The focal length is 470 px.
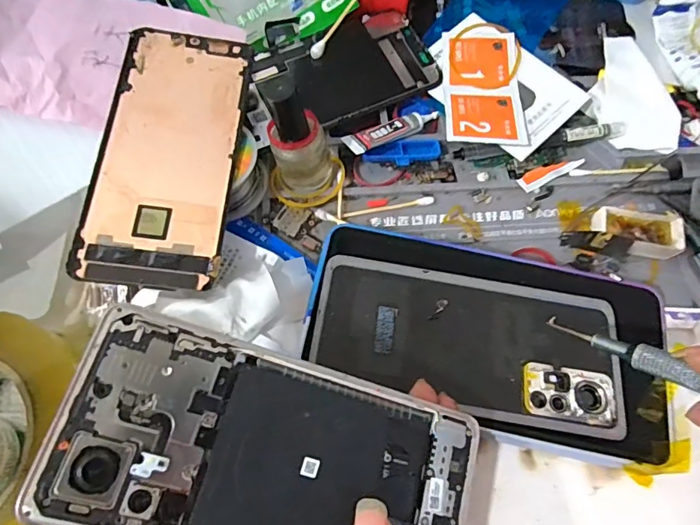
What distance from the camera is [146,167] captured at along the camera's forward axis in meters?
0.258

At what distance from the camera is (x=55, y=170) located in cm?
25.4

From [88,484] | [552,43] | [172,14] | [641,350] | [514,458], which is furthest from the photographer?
[552,43]

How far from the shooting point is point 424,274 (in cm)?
26.1

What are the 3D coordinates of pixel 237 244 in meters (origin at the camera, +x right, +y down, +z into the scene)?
(-0.066, -0.011, 0.272)

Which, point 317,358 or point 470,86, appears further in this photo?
point 470,86

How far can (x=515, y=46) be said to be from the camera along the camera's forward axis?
1.080ft

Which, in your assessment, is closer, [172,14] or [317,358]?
[317,358]

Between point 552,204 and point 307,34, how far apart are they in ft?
0.661

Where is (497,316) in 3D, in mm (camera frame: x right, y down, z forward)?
(79, 29, 254)

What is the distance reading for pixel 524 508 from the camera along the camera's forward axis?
22.8 centimetres

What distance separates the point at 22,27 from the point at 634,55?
1.308 feet

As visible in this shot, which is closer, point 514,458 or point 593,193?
point 514,458

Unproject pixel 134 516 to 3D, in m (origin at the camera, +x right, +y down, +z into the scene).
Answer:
(-0.071, 0.084, 0.154)

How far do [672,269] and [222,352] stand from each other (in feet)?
0.901

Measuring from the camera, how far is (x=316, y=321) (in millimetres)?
244

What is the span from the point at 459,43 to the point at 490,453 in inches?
10.50

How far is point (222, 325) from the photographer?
0.787 feet

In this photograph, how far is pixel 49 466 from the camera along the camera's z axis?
0.490 feet

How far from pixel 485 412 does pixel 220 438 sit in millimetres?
129

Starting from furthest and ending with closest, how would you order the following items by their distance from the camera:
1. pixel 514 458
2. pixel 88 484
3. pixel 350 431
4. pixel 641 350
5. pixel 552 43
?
pixel 552 43 > pixel 514 458 > pixel 641 350 > pixel 350 431 > pixel 88 484

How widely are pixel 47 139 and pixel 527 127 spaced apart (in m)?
0.288

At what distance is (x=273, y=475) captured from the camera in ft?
0.568
